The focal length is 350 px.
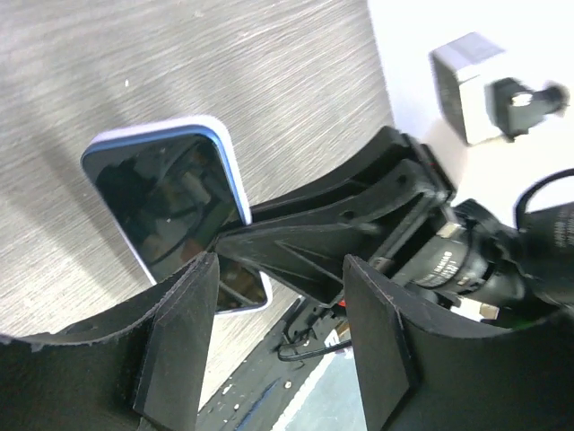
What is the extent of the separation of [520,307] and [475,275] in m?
0.053

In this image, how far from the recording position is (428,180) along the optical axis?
17.0 cm

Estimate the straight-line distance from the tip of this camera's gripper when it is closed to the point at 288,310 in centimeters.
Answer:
28.9

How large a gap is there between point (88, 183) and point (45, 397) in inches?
9.59

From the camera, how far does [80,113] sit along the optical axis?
0.248 meters

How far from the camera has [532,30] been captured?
416 mm

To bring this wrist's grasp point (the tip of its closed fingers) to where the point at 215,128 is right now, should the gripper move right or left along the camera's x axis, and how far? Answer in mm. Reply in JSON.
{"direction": "left", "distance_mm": 32}

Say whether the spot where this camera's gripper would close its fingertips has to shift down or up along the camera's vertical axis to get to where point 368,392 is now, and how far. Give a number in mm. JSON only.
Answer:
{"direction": "down", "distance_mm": 34}

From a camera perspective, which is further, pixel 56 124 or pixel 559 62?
pixel 559 62

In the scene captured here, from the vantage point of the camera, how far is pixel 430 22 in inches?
18.71

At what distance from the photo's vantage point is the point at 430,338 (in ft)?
0.197

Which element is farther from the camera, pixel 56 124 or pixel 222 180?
pixel 56 124

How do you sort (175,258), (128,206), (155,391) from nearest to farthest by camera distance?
(155,391), (128,206), (175,258)

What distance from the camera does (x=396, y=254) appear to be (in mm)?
191

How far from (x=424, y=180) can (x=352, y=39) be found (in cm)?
36.7

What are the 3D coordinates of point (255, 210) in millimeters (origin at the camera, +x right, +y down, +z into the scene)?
(-20, -4, 213)

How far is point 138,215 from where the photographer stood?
0.622ft

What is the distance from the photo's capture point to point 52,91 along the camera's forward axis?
0.235m

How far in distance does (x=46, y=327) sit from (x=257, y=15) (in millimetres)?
330

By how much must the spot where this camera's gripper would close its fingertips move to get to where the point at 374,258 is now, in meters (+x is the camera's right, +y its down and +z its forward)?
(0.050, 0.004, 0.039)

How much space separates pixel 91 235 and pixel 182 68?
0.156 meters

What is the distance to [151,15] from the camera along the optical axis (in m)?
0.276

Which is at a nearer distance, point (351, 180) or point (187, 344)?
point (187, 344)

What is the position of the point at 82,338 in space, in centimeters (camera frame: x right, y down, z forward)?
(-3.4, 2.0, 5.8)

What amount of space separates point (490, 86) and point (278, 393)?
39.5 centimetres

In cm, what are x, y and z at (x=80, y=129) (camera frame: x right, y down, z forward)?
(-14.8, -6.2, 24.9)

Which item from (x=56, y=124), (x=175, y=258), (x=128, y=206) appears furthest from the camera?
(x=56, y=124)
